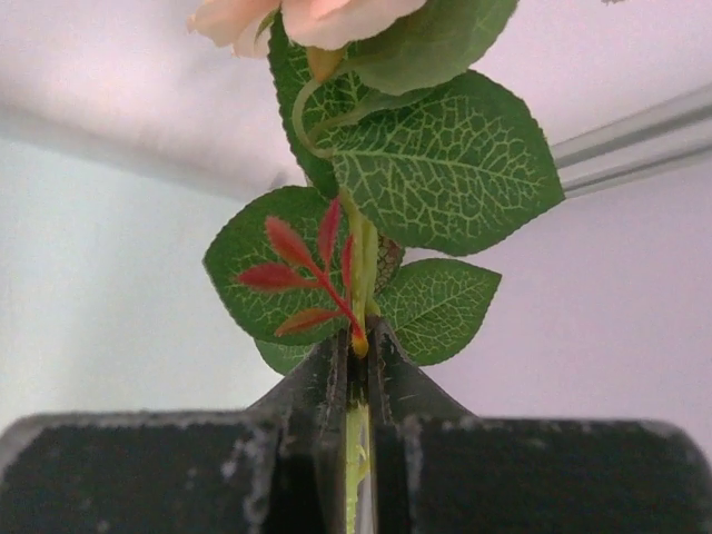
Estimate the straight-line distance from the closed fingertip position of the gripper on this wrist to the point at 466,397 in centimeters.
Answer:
24.8

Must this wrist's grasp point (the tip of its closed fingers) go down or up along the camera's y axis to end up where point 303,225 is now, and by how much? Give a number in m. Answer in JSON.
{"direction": "up", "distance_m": 0.028}

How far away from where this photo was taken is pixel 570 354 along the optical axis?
305 mm

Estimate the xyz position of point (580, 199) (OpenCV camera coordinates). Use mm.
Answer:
(148, -44, 314)

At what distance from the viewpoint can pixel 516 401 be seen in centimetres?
33.2

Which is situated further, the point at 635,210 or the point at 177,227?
the point at 177,227

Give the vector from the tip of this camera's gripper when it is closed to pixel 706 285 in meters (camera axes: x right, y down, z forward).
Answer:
(0.184, -0.008, 0.098)

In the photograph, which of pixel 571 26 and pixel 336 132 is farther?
pixel 571 26

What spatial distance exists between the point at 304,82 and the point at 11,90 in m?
0.264

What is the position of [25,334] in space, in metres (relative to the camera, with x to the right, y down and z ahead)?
(-0.204, 0.041, 0.294)

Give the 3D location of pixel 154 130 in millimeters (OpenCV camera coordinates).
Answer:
(-134, -90, 318)

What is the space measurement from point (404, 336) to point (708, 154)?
0.744ft

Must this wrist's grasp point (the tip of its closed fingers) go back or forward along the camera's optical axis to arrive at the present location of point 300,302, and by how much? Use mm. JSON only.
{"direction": "back", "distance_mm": 33}

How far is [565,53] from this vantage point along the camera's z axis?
0.731ft

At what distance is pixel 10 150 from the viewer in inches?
12.05

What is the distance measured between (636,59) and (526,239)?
5.68 inches

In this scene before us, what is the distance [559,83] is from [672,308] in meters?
0.137

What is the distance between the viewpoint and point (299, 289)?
4.56 inches

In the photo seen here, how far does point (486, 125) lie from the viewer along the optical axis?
10.0cm

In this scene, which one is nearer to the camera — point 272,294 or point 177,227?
point 272,294

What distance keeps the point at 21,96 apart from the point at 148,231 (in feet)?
0.364

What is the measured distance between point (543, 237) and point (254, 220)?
0.877 feet

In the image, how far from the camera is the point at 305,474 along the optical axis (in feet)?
0.152

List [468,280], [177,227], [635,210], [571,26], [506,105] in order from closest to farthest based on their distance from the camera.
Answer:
[506,105], [468,280], [571,26], [635,210], [177,227]

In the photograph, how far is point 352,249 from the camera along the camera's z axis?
0.385 feet

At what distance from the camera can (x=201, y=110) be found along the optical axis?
11.67 inches

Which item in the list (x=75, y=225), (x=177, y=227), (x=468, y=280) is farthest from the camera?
(x=177, y=227)
